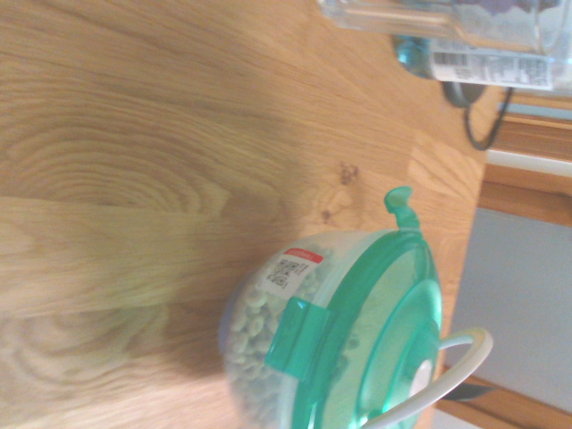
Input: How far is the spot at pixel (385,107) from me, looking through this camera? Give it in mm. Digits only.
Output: 467
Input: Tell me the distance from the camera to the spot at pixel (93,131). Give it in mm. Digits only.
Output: 237
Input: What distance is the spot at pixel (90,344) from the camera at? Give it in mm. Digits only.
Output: 266
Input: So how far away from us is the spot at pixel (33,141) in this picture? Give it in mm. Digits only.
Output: 216
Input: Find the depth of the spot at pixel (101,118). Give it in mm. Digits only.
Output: 239
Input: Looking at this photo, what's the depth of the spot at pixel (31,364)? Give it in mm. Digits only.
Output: 241
